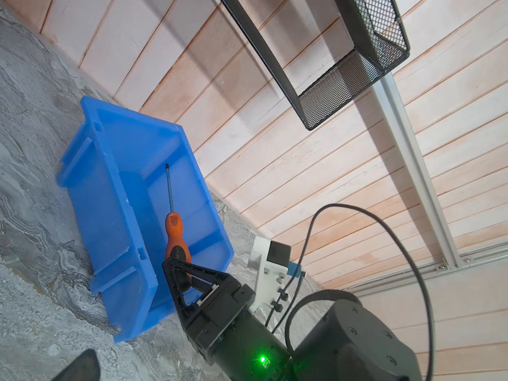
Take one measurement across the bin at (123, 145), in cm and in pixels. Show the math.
Physical size ≈ 17.4 cm
Edges: (79, 229), (203, 178)
Size in the image = √((203 - 79)² + (229 - 178)²) = 134 px
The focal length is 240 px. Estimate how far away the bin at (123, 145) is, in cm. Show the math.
Depth = focal length · physical size / size in the image = 240 · 17.4 / 134 = 31.2 cm
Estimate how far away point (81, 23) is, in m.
0.40
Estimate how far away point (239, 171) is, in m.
0.59
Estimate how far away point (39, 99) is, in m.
0.34
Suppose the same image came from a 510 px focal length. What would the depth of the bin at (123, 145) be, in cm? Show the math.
Depth = focal length · physical size / size in the image = 510 · 17.4 / 134 = 66.2 cm
